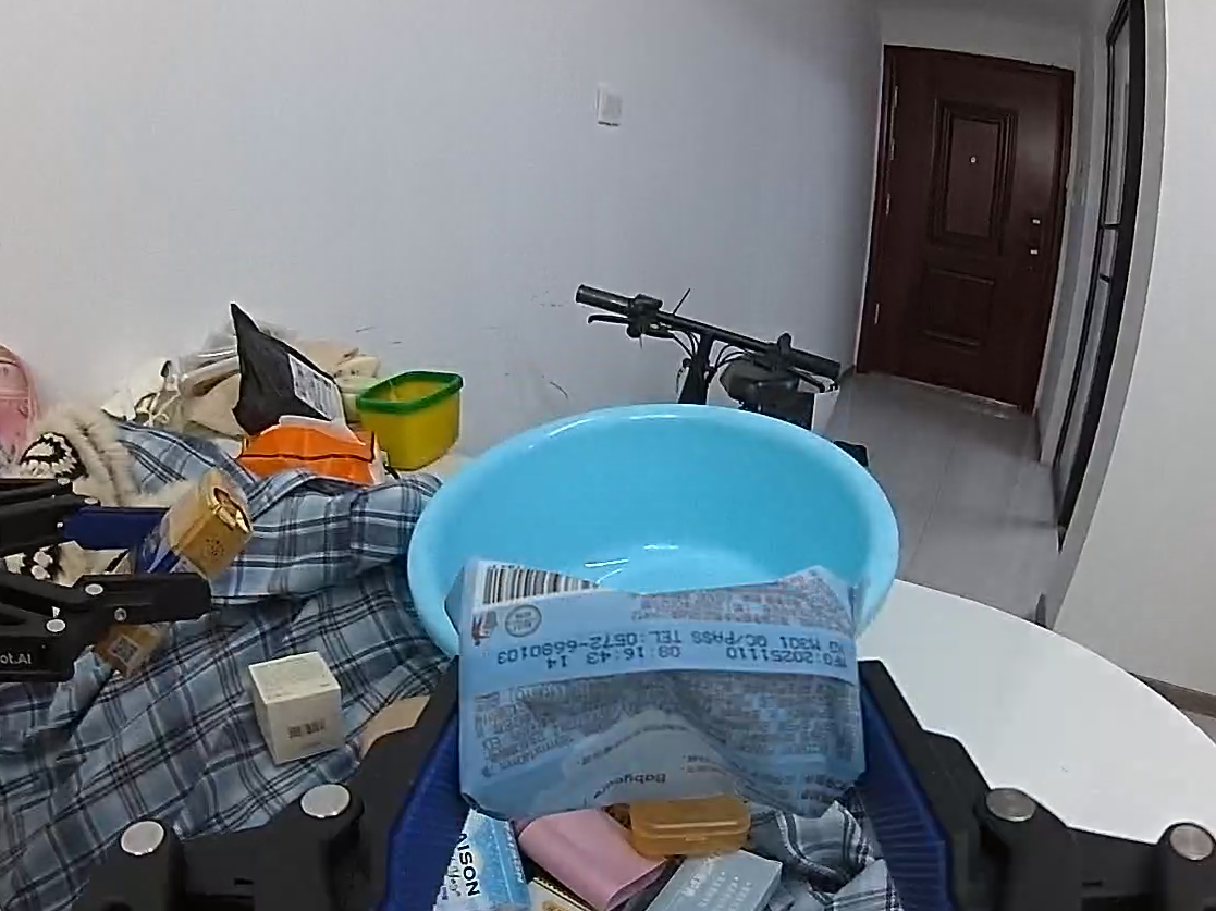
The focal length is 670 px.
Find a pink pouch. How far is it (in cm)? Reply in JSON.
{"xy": [588, 856], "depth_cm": 28.5}
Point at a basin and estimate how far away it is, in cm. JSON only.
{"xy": [653, 487], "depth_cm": 55.1}
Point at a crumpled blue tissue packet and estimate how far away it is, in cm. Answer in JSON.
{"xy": [660, 694], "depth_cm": 9.4}
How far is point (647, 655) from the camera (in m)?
0.094
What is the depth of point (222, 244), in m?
0.724
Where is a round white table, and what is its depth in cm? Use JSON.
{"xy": [1098, 747], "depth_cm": 40.0}
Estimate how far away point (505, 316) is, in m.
1.309
